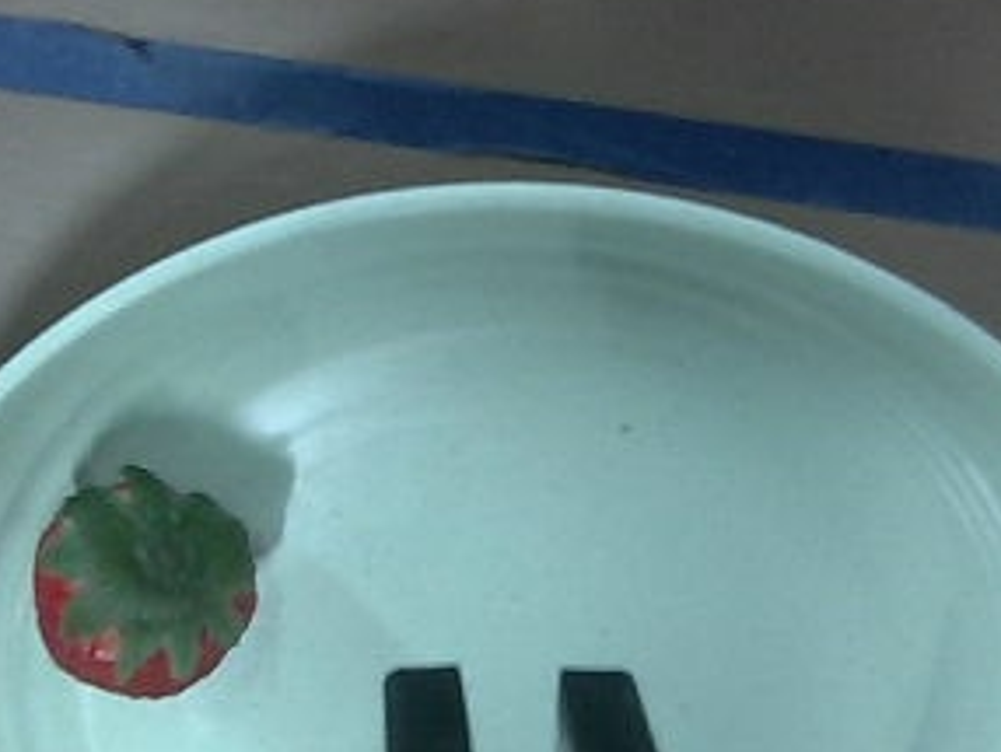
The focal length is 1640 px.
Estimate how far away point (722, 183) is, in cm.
22.0
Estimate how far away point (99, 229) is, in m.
0.23
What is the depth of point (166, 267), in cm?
20.0
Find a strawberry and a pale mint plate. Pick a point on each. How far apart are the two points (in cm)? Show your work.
Strawberry: pixel (141, 561), depth ≈ 22.1 cm
Pale mint plate: pixel (523, 435), depth ≈ 23.2 cm
Offset across the image ≈ 5.5 cm
Depth offset = 23.2 - 22.1 = 1.1 cm
Distance = sqrt(offset across the image^2 + depth offset^2) = sqrt(5.5^2 + 1.1^2) = 5.6 cm
